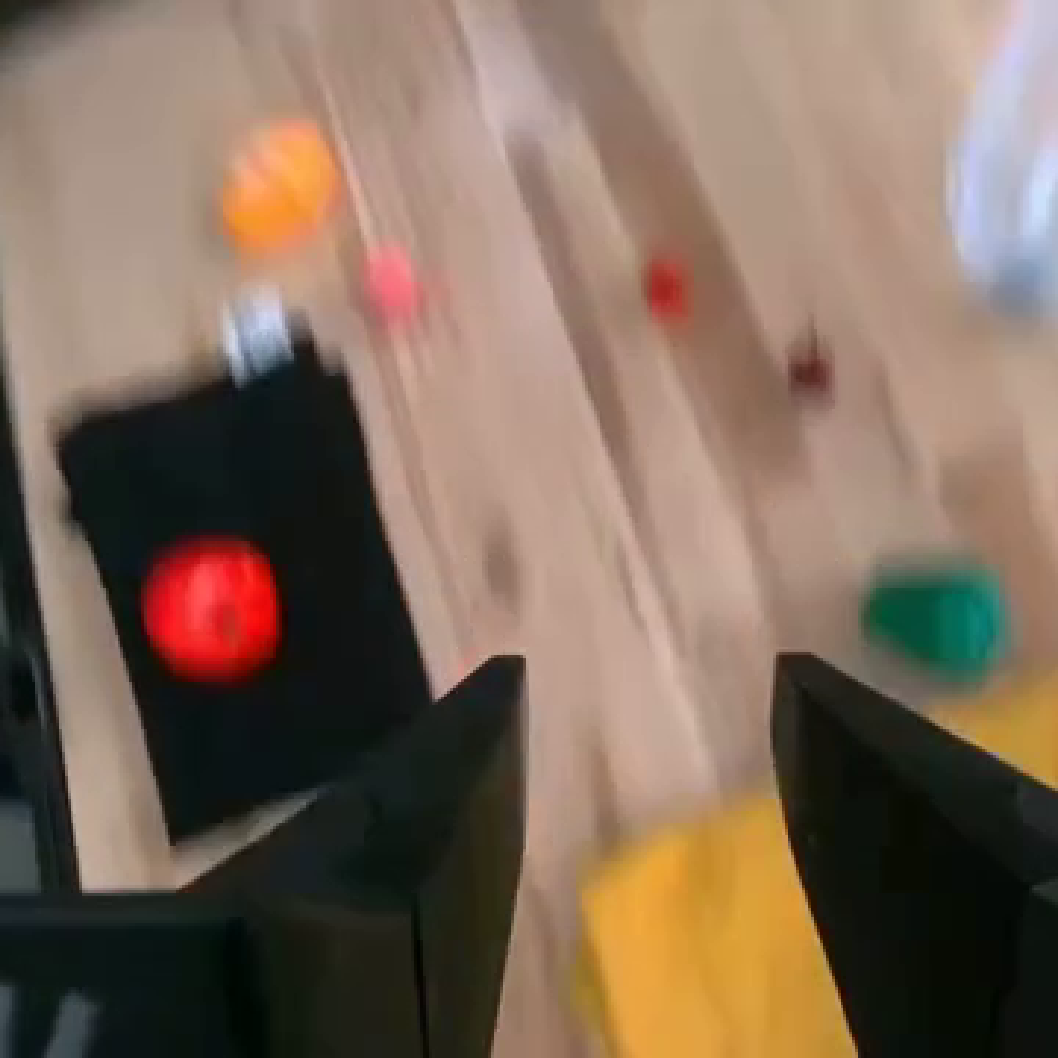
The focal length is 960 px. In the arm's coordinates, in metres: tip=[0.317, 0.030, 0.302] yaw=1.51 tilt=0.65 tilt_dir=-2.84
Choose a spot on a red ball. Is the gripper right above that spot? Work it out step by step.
Red ball: pixel (210, 598)
Going straight down, the gripper lands at: (788, 748)
Offset right in the image ≈ -0.247 m
Offset up in the image ≈ 0.064 m
Image right, in the arm's axes = (cos(yaw), sin(yaw)) = (cos(1.51), sin(1.51)) = (0.061, 0.998)
Image up, in the arm's axes = (-sin(yaw), cos(yaw)) = (-0.998, 0.061)
Move = offset right × image right + offset up × image up = -0.247 × (0.061, 0.998) + 0.064 × (-0.998, 0.061) = (-0.079, -0.243) m
New position = tip + move = (0.317, 0.030) + (-0.079, -0.243) = (0.238, -0.213) m
Distance to move = √((-0.079)² + (-0.243)²) = 0.256 m
Lined up (within 0.02 m)? 0.256 ≥ 0.02, so no
